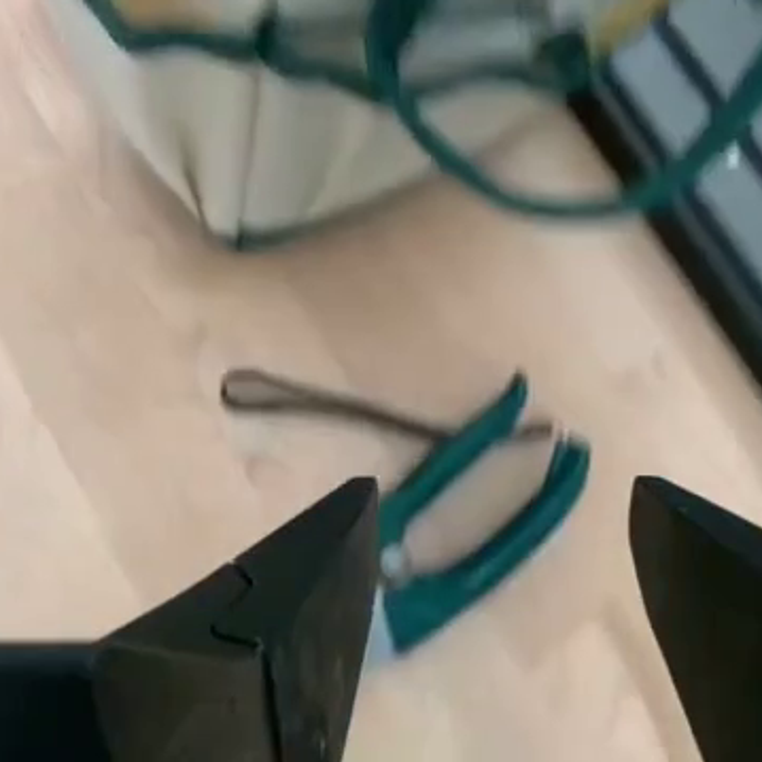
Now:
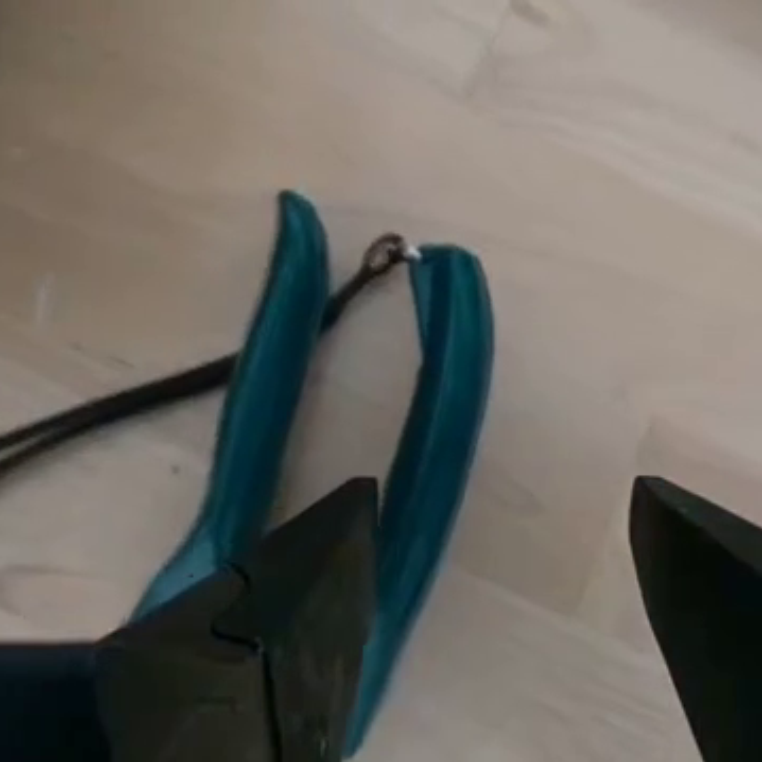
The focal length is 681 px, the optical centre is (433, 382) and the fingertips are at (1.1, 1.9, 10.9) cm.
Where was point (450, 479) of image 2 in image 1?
[516, 555]
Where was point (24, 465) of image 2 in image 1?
[306, 410]
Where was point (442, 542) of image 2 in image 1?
[486, 588]
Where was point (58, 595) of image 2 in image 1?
[282, 483]
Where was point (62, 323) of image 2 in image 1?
[369, 357]
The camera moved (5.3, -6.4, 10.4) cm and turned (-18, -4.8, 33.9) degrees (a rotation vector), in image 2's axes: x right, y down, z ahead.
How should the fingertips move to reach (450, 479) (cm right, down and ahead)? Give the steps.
In image 1: (516, 555)
Lens distortion: small
Corrected for the turn = (516, 555) rotated by (18, 4.8, -33.9) degrees = (591, 258)
Shift in y = 258 - 479 = -221 px
Pixels from centre = 258 - 382 = -124 px
Depth = (focal length × move down - pixels from centre × move ahead) / shift = (681 × (-6.4) - (-124) × 10.4) / (-221) = (-4358.4 - (-1289.6)) / (-221) = -3068.8 / (-221) = 13.9 cm
Right of the camera = (x - centre x) × depth / focal length = (450 - 433) × 13.9 / 681 = 0.3 cm
Down from the camera = (y - centre y) × depth / focal length = (479 - 382) × 13.9 / 681 = 2.0 cm
From the fingertips = (right, down, depth) - fingertips = (0.3, 2.0, 13.9) - (1.1, 1.9, 10.9) = (-0.8, 0.1, 3.0) cm
Between the fingers? no
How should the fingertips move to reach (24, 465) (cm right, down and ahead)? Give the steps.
In image 1: (306, 410)
Lens distortion: small
Corrected for the turn = (306, 410) rotated by (18, 4.8, -33.9) degrees = (335, 257)
Shift in x = 335 - 24 = 311 px
Pixels from centre = 335 - 433 = -98 px
Depth = (focal length × move right - pixels from centre × move ahead) / shift = (681 × 5.3 - (-98) × 10.4) / 311 = (3609.3 - (-1019.2)) / 311 = 4628.5 / 311 = 14.9 cm
Right of the camera ≈ -9.1 cm
Down from the camera ≈ 1.8 cm
From the fingertips = (right, down, depth) - fingertips = (-9.1, 1.8, 14.9) - (1.1, 1.9, 10.9) = (-10.2, -0.1, 4.0) cm
Between the fingers? no
